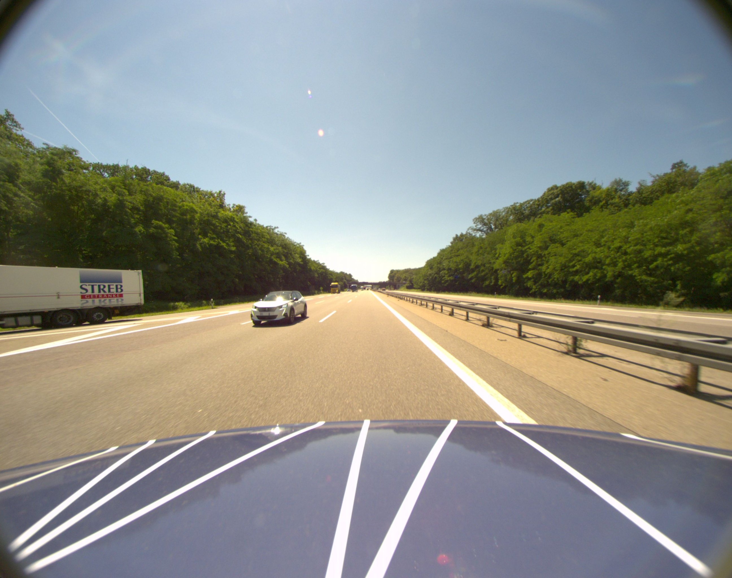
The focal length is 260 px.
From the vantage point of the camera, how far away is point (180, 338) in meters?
9.60

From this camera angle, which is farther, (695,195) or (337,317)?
(695,195)

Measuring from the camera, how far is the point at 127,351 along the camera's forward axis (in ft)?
25.2

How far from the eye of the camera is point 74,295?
47.7 feet

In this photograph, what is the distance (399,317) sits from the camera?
1407cm

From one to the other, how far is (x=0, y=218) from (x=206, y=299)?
69.9 feet

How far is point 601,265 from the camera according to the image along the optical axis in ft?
118

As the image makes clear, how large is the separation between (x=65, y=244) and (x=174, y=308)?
10.1m

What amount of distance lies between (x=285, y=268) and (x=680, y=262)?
6506cm

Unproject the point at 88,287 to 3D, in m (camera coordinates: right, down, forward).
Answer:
(-16.37, -0.24, 15.09)

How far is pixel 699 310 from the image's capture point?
21079mm

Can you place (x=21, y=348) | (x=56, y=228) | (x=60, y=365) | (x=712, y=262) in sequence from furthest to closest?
(x=712, y=262), (x=56, y=228), (x=21, y=348), (x=60, y=365)

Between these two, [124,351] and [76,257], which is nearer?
[124,351]

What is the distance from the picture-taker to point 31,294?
13.1 metres

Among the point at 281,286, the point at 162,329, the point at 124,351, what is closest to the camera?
the point at 124,351

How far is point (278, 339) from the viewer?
8709mm

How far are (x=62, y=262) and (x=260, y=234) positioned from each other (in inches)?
1220

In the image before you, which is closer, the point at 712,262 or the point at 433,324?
the point at 433,324

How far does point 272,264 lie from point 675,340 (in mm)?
61177

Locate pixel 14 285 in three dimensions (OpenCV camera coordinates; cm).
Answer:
(-1731, -30, 1260)

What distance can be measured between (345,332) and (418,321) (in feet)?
13.4

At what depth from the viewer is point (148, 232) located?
26732 millimetres

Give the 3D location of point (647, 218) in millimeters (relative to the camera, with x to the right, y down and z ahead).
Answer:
(34892, -9127, 31979)
